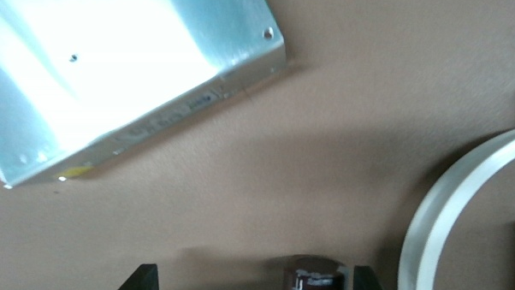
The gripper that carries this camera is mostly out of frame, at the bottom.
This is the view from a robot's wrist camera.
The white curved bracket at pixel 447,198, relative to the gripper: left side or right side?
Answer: The white curved bracket at pixel 447,198? right.
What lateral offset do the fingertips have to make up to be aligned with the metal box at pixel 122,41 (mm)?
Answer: 51 millimeters left to line up with the metal box at pixel 122,41.
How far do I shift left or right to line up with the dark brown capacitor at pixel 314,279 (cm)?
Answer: Just about 2.6 centimeters right.
